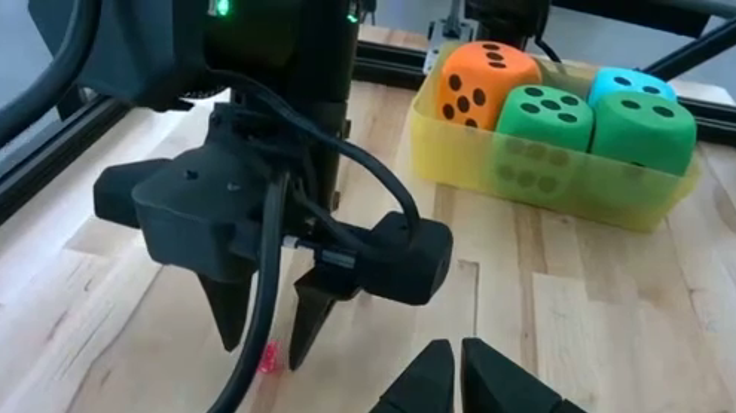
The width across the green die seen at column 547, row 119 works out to 0.07 m.
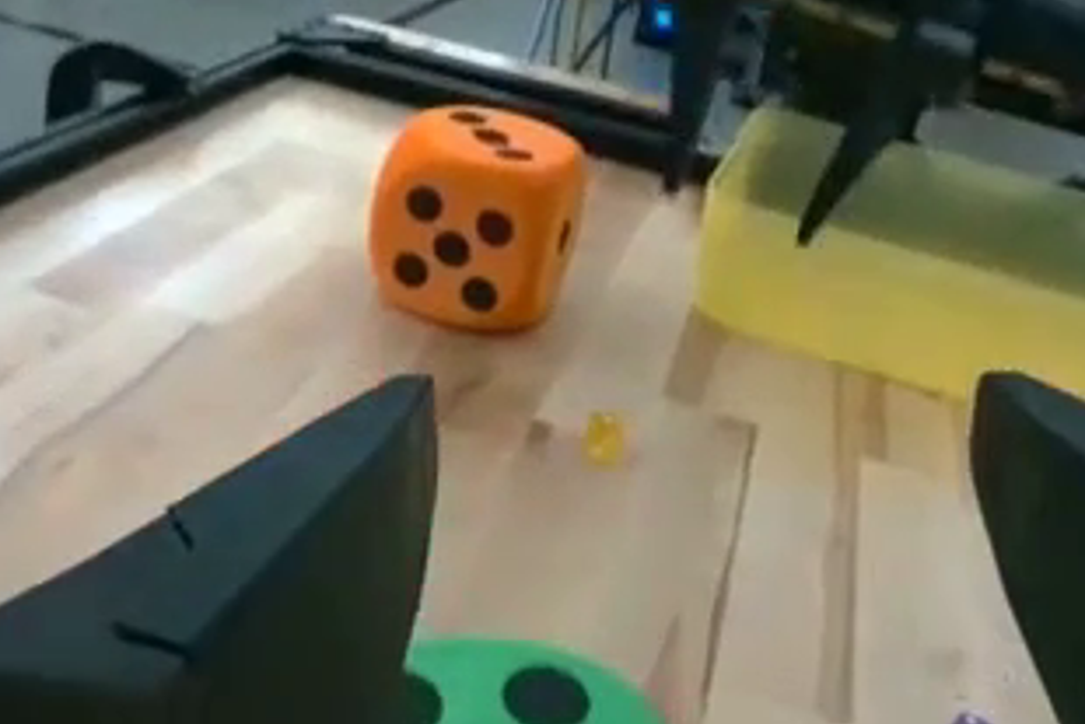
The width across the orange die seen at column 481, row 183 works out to 0.09 m.
